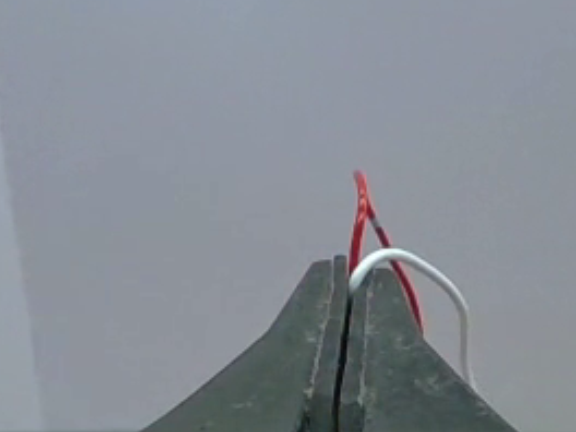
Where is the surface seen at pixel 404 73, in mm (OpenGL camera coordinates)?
(92, 112, -657)

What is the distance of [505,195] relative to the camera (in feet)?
2.24

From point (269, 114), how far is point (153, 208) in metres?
0.13

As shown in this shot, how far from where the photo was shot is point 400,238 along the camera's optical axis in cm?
71.3

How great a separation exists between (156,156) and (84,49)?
101 mm

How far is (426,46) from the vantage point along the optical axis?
64.6cm

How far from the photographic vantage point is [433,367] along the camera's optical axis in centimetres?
9.5

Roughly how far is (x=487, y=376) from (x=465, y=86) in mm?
266

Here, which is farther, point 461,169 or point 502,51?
point 461,169

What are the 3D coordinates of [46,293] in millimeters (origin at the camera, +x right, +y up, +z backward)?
(-210, -68, -785)

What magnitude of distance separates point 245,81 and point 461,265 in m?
0.23

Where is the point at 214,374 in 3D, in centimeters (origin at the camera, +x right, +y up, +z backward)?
(-6.4, -14.3, -79.3)

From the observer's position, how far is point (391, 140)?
2.235 ft

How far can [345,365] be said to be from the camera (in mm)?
97

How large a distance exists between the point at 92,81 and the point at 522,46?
34.1 centimetres

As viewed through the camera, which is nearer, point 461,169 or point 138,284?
point 461,169

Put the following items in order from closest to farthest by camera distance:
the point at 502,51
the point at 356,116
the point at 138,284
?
1. the point at 502,51
2. the point at 356,116
3. the point at 138,284

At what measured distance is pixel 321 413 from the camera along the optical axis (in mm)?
84

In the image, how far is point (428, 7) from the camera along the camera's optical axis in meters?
0.63

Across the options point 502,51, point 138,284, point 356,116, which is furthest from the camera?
point 138,284

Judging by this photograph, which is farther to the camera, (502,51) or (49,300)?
(49,300)

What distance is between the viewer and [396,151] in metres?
0.69

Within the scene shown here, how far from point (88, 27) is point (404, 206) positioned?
28.9 cm
